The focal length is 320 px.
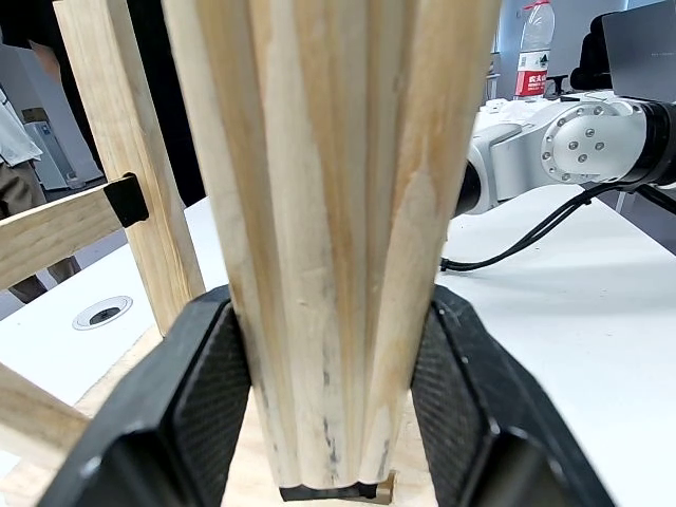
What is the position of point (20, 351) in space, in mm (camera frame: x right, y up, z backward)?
(-322, -82, -322)

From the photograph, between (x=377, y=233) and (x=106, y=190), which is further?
(x=106, y=190)

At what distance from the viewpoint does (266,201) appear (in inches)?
2.42

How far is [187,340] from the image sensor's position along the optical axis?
6.3 cm

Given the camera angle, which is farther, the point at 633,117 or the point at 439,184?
the point at 633,117

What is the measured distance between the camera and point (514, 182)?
24.5 centimetres

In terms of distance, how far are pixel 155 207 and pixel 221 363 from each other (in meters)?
0.175

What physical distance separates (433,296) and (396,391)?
3.1 cm

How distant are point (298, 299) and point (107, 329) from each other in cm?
35.1

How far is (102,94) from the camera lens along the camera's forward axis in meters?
0.186

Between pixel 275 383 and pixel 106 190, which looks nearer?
pixel 275 383

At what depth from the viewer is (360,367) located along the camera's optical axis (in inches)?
3.43

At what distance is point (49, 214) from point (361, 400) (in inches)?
6.47

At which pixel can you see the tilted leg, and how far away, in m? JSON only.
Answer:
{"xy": [338, 190], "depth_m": 0.060}

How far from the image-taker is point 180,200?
8.49 inches

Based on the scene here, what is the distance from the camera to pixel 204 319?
68 millimetres

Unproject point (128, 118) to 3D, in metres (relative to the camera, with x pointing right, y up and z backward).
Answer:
(-0.123, 0.089, -0.189)

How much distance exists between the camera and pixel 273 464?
107mm
